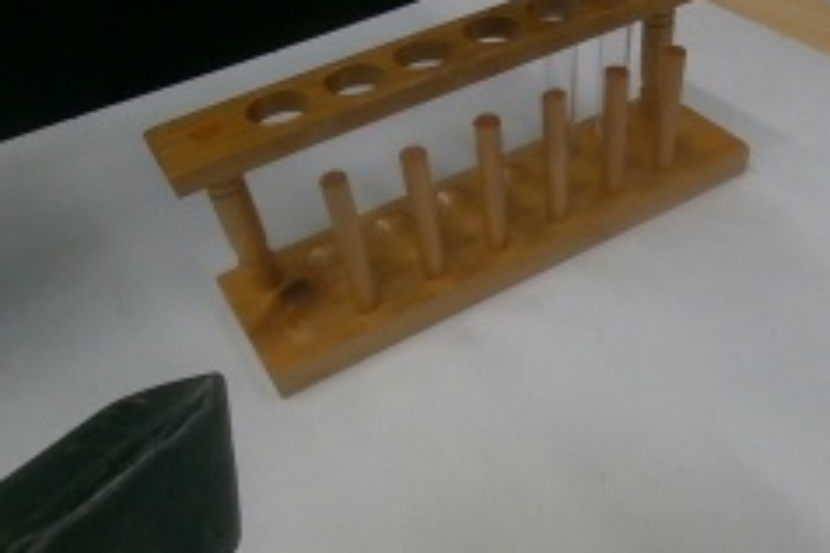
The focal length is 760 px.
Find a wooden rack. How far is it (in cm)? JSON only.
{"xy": [334, 295], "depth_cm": 30.5}
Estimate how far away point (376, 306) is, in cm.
30.0
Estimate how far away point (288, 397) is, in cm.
29.0
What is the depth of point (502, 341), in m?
0.303
